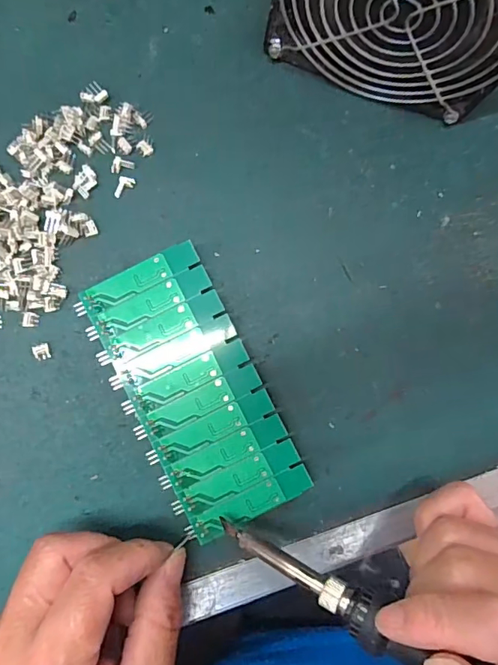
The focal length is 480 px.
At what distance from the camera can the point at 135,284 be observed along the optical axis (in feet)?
0.800

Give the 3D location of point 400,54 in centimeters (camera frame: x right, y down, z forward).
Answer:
(7.4, -13.6, 23.6)

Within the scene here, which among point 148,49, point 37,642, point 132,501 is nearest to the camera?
point 37,642

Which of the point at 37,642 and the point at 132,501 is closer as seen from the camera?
the point at 37,642

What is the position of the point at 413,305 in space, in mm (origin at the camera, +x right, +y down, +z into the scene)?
(92, -15, 268)

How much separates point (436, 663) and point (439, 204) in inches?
8.65

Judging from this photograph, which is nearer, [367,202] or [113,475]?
[113,475]

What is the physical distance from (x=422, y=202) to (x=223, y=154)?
11.5 cm

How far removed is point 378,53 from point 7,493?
286 mm

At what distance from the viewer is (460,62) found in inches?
9.09

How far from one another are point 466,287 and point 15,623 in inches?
10.54

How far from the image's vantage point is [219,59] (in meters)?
0.269

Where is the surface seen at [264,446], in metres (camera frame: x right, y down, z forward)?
(0.008, 0.057, 0.241)

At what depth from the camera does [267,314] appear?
258 mm

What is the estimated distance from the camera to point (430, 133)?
0.912 ft

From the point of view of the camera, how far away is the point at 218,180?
10.34 inches

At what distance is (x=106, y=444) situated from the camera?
0.797 ft

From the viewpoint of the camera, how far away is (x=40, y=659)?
172 millimetres

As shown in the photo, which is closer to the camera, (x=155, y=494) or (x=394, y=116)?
(x=155, y=494)

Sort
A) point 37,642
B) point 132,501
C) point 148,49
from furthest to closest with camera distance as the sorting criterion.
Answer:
point 148,49 → point 132,501 → point 37,642

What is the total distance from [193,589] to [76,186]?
0.705 feet

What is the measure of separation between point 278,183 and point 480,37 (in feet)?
0.364

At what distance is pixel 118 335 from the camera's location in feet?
0.798
